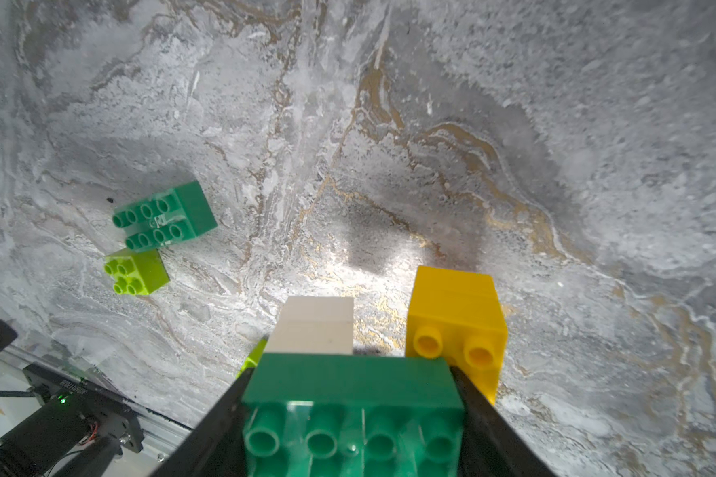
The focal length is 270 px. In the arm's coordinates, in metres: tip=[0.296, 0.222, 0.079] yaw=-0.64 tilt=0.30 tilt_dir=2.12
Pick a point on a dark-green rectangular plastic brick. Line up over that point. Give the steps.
Dark-green rectangular plastic brick: at (352, 415)
Going straight down, the gripper lands at: (355, 384)
Offset right in the picture: about 0.004 m
Offset up in the picture: about 0.012 m (measured parallel to the ground, though from here the point appears below the landing spot)
Picture right, in the arm's axes = (cos(yaw), sin(yaw)) = (cos(-0.64), sin(-0.64)) = (0.802, -0.597)
Picture up, in the arm's axes = (-sin(yaw), cos(yaw)) = (0.597, 0.802)
Move = offset right * picture right + offset up * picture up = 0.004 * (0.802, -0.597) + 0.012 * (0.597, 0.802) = (0.010, 0.007) m
Target = tip + move = (0.296, 0.222) + (0.010, 0.007) = (0.306, 0.229) m
Length of the move = sqrt(0.010^2 + 0.007^2) = 0.012 m
Lined up before the move (within 0.02 m)? 0.012 < 0.02, so yes
